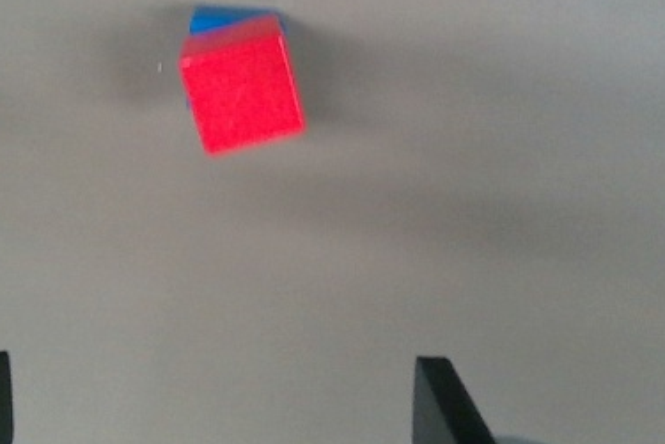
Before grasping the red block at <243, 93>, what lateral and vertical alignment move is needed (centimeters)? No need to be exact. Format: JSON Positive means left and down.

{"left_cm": 0, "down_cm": -6}

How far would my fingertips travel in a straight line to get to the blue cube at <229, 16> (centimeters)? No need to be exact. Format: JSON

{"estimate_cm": 25}

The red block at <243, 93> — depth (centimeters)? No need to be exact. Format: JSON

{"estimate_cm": 32}

